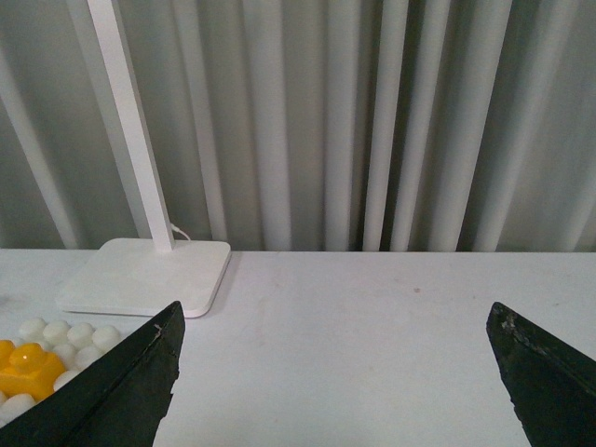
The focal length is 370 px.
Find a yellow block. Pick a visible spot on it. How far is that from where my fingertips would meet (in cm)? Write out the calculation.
Where the fingertips would meet: pixel (327, 311), depth ~ 10.0 cm
Yellow block: pixel (30, 370), depth ~ 34.4 cm
Ahead = object depth - fingertip depth = 34.4 - 10.0 = 24.4 cm
Right of the fingertips ~ -25.9 cm
Down from the fingertips ~ 11.1 cm
Straight-line distance = sqrt(ahead**2 + right**2 + down**2) = sqrt(24.4**2 + (-25.9)**2 + 11.1**2) = 37.3 cm
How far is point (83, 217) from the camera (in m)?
0.650
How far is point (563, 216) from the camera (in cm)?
59.9
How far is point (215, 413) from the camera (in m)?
0.359
